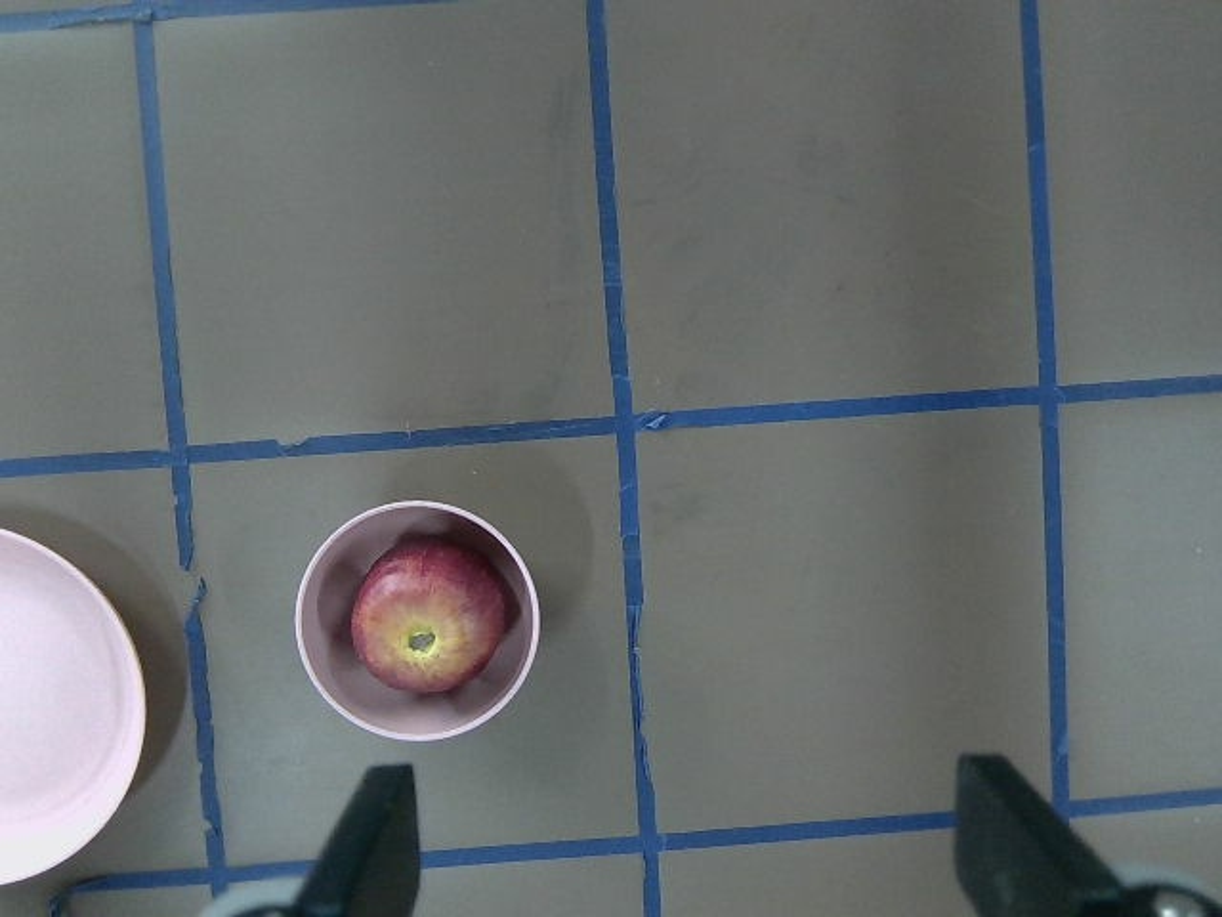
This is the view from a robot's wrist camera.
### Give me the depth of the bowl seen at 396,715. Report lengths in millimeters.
452 millimeters

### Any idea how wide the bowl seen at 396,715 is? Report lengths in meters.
0.120 meters

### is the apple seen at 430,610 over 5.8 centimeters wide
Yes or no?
Yes

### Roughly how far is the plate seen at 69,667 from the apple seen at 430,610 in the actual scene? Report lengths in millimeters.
224 millimeters

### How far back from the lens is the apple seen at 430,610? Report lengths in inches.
16.7 inches

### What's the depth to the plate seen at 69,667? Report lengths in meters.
0.485 meters

